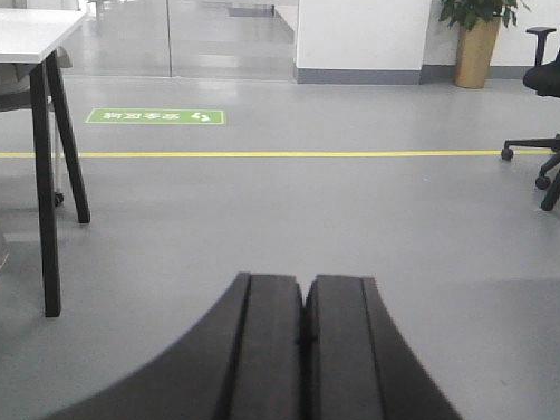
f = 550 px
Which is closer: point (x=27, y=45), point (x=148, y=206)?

Point (x=27, y=45), I think.

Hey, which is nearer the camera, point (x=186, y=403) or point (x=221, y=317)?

Point (x=186, y=403) is the nearer one.

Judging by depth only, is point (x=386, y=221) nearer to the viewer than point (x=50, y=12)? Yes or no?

no

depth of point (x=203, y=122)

Roughly 314 cm from the viewpoint.

